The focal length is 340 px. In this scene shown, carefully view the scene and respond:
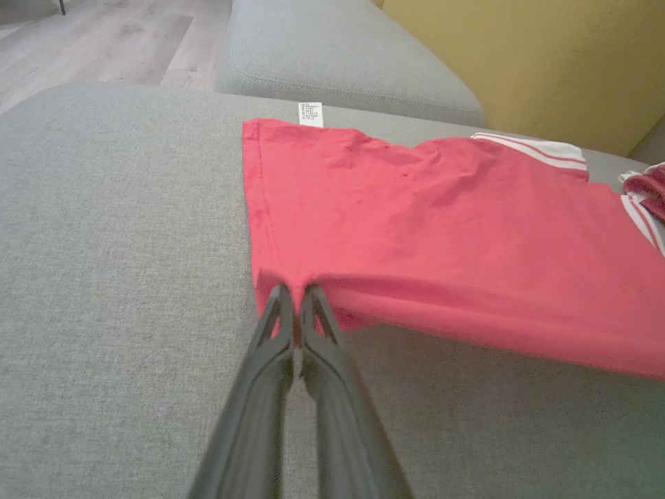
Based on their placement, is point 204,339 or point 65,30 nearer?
point 204,339

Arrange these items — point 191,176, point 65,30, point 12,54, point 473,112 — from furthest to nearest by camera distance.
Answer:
point 65,30
point 12,54
point 473,112
point 191,176

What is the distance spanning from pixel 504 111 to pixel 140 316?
2.757ft

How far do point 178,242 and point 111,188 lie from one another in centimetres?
8.5

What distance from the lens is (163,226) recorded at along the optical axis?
24.3 centimetres

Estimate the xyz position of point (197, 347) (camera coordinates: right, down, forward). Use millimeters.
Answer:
(-81, 59, 193)

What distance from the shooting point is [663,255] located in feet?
1.146

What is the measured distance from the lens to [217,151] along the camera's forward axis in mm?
325

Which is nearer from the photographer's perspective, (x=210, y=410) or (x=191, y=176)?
(x=210, y=410)

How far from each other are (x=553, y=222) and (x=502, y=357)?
0.159 meters

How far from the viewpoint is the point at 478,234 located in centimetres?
29.4

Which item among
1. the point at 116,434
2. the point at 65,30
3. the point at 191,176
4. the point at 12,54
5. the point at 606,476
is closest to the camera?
the point at 116,434

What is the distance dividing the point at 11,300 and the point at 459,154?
39.9 cm

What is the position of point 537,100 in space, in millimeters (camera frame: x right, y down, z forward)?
(408, -299, 720)

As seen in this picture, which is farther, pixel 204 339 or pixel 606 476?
pixel 606 476

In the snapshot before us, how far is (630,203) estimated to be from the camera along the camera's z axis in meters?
0.403

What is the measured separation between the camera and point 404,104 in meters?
0.695

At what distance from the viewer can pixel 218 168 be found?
1.000 ft

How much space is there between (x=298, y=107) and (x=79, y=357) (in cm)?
37.6

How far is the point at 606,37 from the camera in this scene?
621mm

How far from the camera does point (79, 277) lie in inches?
7.87

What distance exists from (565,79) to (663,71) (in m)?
0.184

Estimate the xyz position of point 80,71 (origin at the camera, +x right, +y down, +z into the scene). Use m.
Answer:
(-0.975, -0.695, 1.209)
